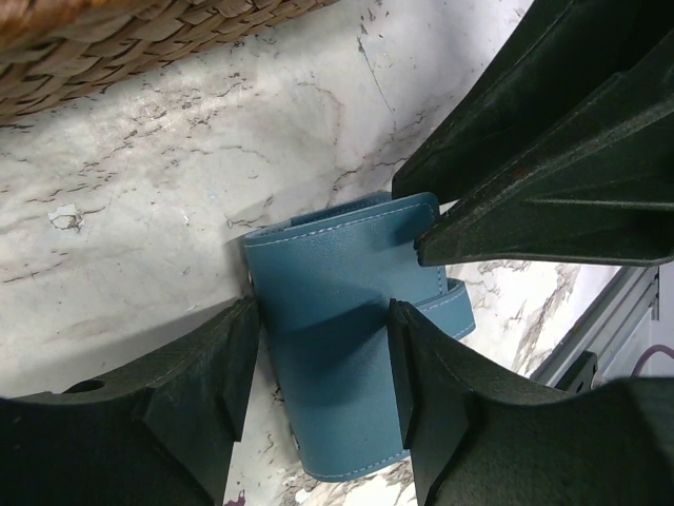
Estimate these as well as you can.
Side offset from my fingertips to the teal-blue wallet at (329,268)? 3mm to the right
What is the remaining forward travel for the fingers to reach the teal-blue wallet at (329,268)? 8mm
